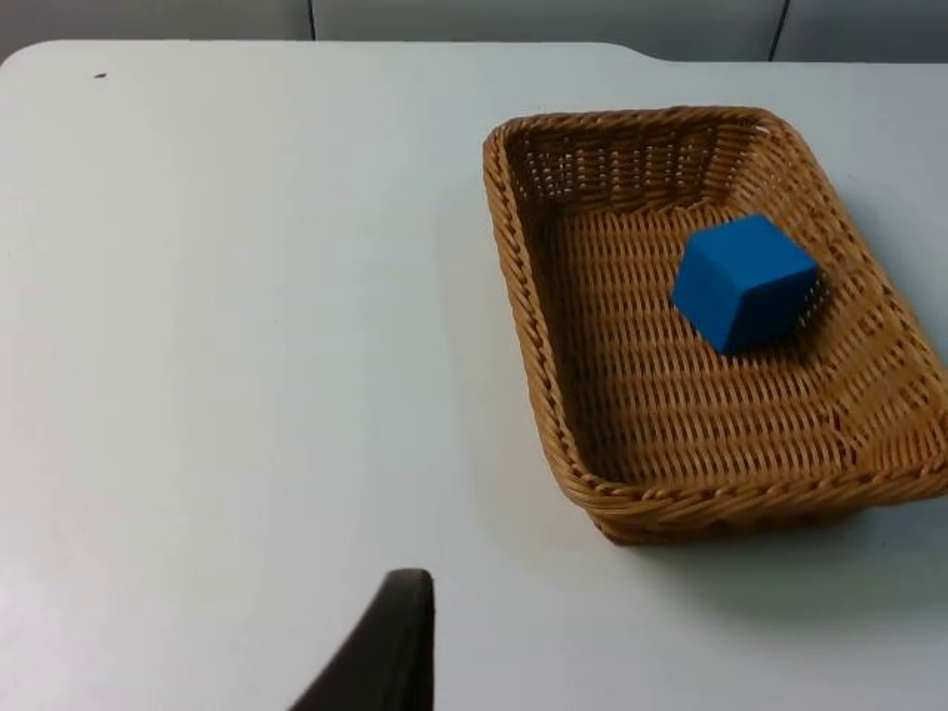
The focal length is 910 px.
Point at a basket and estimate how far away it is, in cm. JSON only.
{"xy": [519, 296], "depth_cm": 47.5}
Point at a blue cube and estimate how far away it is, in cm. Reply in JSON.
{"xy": [744, 282], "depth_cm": 48.5}
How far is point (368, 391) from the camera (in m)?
0.510
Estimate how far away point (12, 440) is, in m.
0.480
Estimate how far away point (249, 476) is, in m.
0.470
